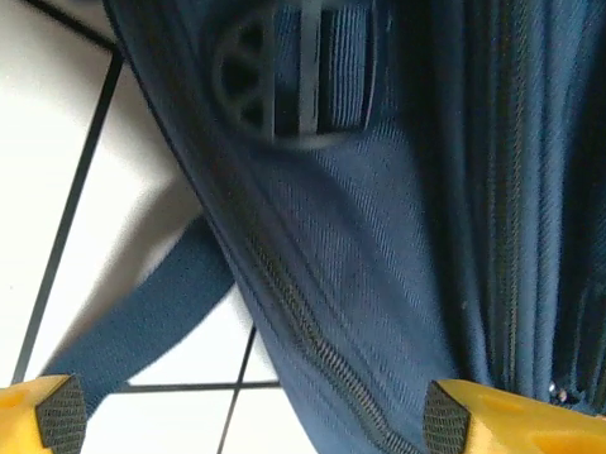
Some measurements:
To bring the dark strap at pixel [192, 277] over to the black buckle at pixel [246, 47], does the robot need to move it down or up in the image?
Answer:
up
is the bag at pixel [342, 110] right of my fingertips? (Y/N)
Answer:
Y
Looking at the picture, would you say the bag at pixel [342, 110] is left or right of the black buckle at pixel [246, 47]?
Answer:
right
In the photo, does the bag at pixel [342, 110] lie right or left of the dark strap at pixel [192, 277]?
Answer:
right
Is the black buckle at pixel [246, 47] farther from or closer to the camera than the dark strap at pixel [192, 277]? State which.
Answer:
closer
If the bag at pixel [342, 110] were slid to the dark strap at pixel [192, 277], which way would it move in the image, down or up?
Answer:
down
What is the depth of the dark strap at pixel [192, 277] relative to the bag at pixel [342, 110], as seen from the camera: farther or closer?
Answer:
farther
